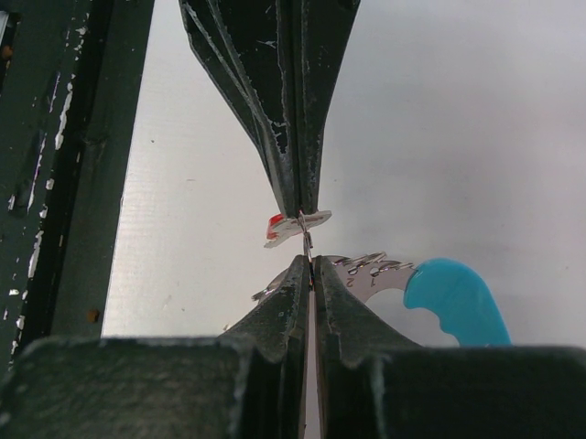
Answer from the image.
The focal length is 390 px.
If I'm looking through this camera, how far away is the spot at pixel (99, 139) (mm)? 274 mm
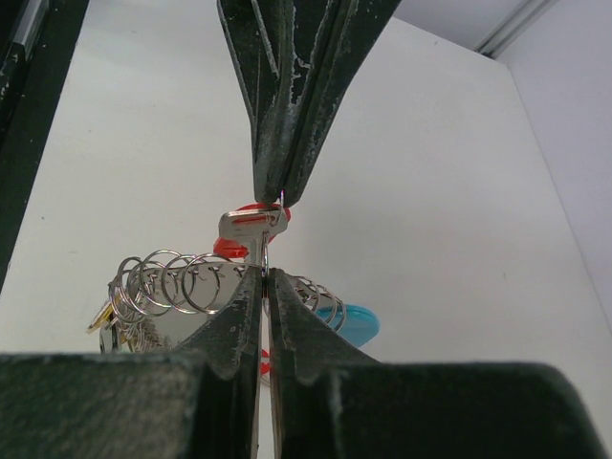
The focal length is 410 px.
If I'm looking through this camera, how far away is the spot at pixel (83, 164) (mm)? 338 mm
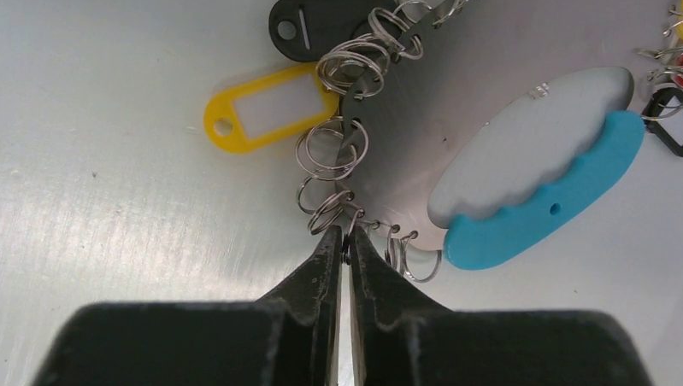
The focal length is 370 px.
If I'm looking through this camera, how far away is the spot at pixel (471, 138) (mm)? 153 mm
